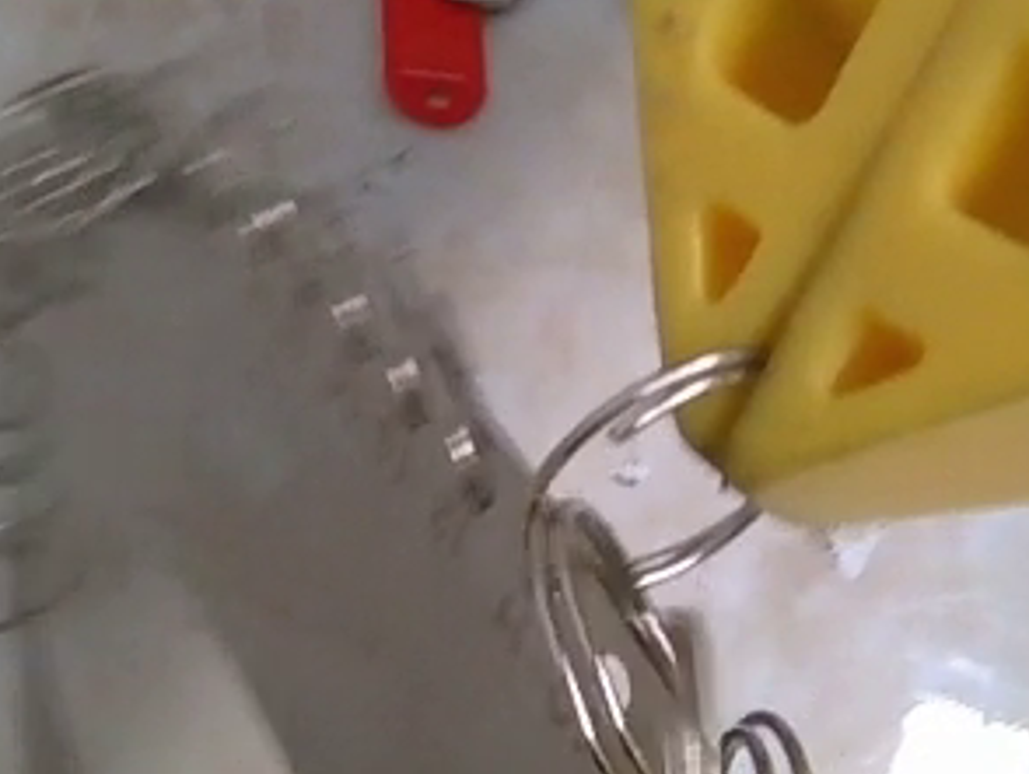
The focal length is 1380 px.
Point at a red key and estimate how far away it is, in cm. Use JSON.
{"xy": [432, 36], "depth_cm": 29.2}
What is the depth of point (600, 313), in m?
0.271
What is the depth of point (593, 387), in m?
0.264
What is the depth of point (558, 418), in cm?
25.9
